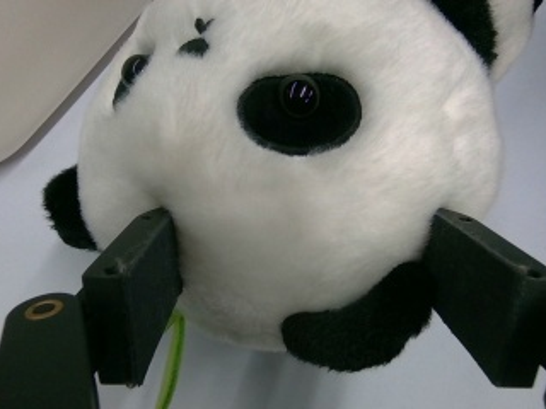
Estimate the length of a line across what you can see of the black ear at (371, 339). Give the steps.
True size ≈ 1.8 cm
Endpoints: (354, 302), (382, 363)
Size in the image = √((382 - 354)² + (363 - 302)²) = 67 px
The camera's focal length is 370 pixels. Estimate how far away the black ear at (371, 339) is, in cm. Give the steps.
Depth = focal length × true size / size in the image = 370 × 1.8 / 67 = 9.9 cm
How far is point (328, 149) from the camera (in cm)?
9.2
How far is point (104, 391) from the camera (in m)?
0.15
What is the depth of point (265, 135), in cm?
9.3
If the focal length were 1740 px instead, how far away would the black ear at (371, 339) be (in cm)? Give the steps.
Depth = focal length × true size / size in the image = 1740 × 1.8 / 67 = 46.7 cm
